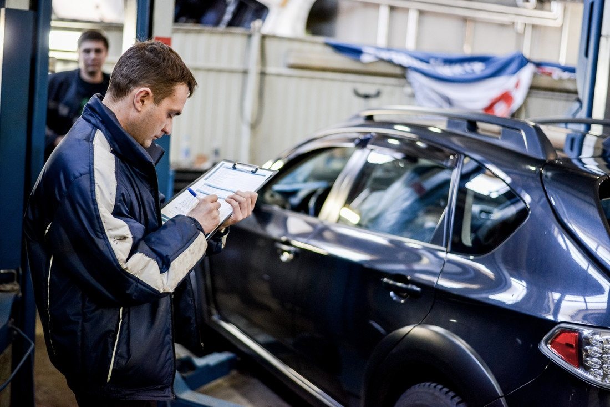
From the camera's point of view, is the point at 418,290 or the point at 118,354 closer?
the point at 118,354

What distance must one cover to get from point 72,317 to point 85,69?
10.3 feet

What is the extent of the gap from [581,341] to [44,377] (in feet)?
9.93

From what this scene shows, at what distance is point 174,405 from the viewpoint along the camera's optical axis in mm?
2742

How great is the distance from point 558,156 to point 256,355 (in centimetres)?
184

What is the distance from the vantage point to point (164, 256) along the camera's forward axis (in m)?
1.58

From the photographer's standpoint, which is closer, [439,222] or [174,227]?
[174,227]

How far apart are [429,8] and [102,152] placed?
1073 cm

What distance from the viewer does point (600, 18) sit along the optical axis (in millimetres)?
4031

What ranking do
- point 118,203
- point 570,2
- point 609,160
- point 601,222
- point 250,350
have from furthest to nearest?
point 570,2 → point 250,350 → point 609,160 → point 601,222 → point 118,203

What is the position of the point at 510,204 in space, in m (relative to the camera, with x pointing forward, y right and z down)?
(2.22, 0.76, 0.00)

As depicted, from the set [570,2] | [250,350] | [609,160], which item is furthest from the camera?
[570,2]

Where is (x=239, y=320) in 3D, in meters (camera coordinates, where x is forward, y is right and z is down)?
(3.42, -0.37, 0.66)

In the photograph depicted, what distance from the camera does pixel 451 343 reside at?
2096 millimetres

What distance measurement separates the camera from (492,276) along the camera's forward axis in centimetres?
210

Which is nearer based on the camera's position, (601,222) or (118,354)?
(118,354)

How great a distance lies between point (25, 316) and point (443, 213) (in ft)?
6.27

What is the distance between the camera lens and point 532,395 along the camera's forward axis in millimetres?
1866

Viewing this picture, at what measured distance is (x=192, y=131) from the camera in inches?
374

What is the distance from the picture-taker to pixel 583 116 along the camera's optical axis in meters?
4.18

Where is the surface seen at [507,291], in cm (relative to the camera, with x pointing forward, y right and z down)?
(201, 68, 29)

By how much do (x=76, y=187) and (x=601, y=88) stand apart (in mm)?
3707

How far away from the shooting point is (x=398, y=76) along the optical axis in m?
9.89
